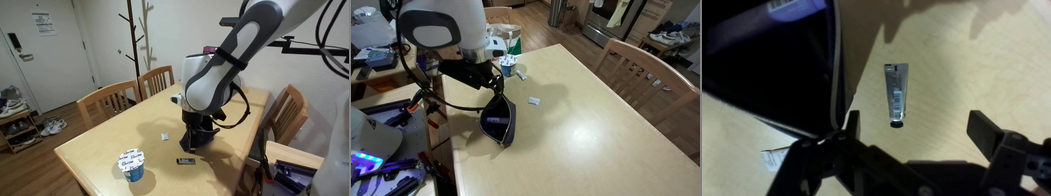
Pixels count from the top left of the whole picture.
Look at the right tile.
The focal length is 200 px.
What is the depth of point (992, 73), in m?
0.26
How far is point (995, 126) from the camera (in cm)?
13.0
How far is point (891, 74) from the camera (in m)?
0.24
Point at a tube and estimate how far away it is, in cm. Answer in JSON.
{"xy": [897, 92], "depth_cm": 24.6}
